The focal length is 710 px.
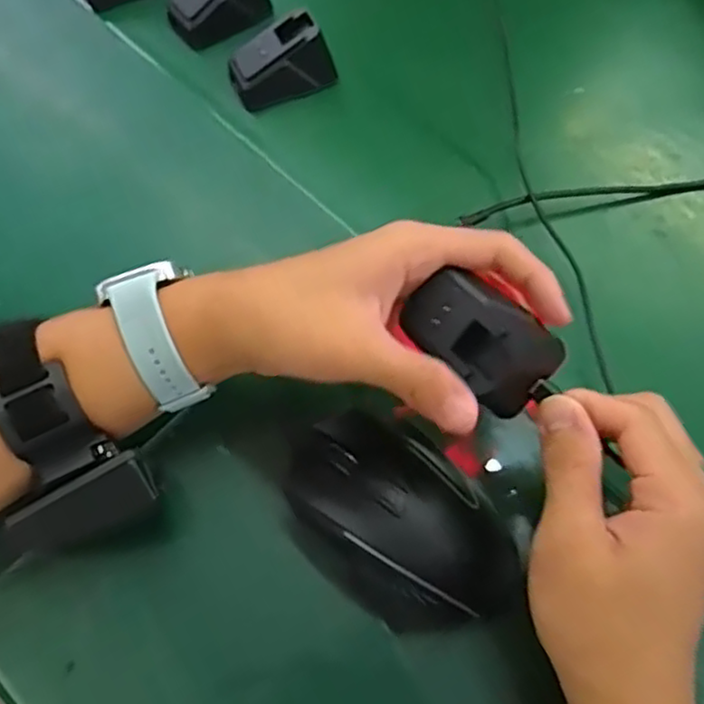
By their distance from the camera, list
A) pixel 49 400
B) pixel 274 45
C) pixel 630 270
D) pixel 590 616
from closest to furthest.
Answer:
pixel 590 616, pixel 49 400, pixel 274 45, pixel 630 270

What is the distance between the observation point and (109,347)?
316 mm

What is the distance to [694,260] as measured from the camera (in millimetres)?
616

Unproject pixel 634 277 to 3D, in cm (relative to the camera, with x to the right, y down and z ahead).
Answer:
(25.7, -6.8, 64.0)

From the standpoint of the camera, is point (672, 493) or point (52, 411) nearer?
point (672, 493)

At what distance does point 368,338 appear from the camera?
0.286 metres

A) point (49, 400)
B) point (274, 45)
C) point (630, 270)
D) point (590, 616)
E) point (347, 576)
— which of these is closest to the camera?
point (590, 616)

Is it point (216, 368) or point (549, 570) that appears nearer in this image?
point (549, 570)

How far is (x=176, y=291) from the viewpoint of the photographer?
320mm

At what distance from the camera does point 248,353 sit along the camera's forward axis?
0.312 m

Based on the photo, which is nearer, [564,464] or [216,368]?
[564,464]

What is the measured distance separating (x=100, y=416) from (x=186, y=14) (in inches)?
12.07

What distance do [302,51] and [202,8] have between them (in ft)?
0.271

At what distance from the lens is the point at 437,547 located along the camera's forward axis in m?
0.324

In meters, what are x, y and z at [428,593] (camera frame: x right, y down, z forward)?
(0.035, 0.110, 0.322)

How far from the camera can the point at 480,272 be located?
30.6cm

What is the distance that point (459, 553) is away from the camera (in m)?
0.328

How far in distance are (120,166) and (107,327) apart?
0.619 feet

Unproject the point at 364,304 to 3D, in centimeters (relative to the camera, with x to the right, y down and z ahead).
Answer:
(0.5, -2.0, 29.0)

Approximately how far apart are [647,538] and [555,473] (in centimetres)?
4.0

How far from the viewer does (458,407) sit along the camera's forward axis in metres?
0.274

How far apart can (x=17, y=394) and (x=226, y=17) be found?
31.3 cm

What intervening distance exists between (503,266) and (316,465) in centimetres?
13.1
